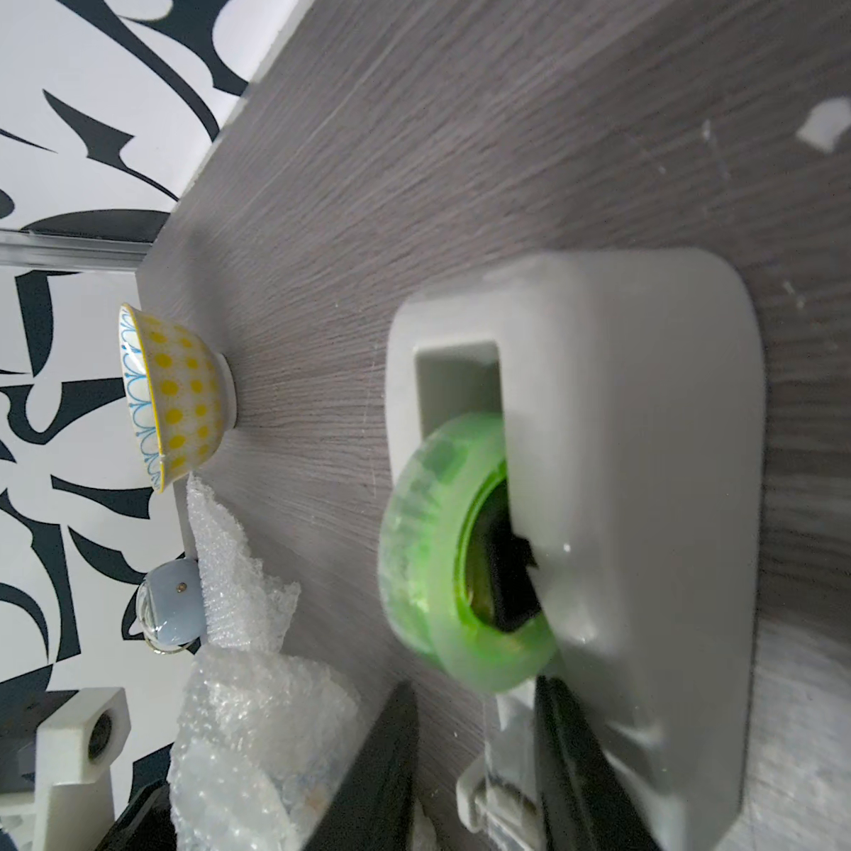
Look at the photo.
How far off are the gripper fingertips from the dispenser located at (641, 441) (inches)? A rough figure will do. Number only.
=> 2
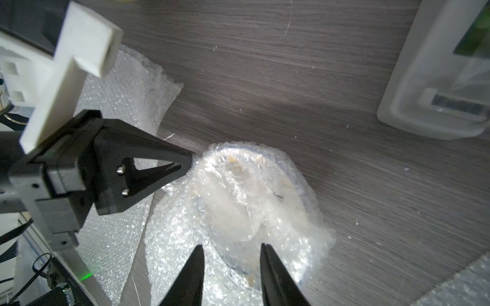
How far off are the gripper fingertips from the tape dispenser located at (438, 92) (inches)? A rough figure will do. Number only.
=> 6
